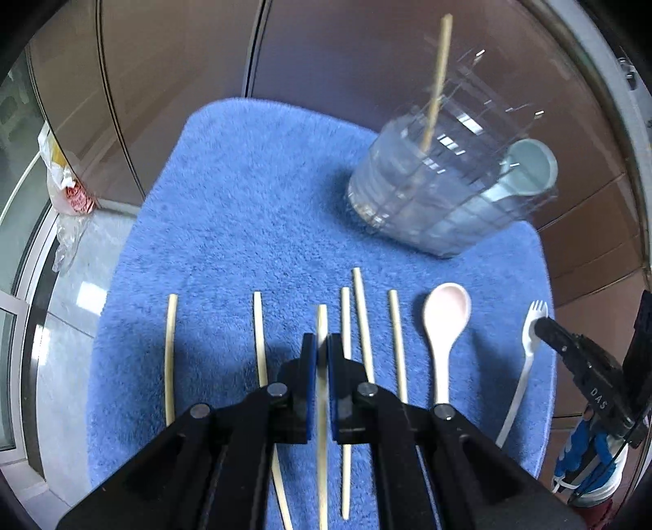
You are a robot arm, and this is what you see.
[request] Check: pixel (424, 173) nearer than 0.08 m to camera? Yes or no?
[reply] No
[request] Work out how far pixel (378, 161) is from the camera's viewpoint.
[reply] 0.162 m
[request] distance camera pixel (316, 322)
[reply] 0.178 m
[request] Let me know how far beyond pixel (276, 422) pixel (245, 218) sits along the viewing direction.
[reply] 0.125 m
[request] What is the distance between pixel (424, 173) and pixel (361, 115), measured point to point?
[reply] 0.175 m
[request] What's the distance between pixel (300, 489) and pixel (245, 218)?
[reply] 0.212 m
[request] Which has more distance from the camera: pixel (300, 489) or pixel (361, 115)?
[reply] Pixel (361, 115)
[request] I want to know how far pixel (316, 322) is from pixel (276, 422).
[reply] 0.114 m
